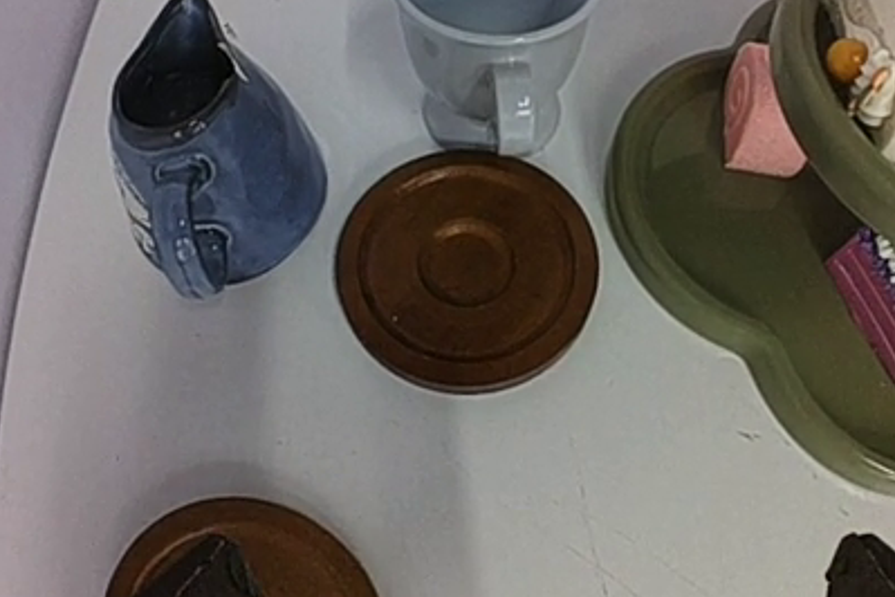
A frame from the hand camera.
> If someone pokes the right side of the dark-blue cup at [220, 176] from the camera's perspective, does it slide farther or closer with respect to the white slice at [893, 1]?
Farther.
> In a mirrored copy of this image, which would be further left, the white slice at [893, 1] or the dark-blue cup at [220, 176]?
The white slice.
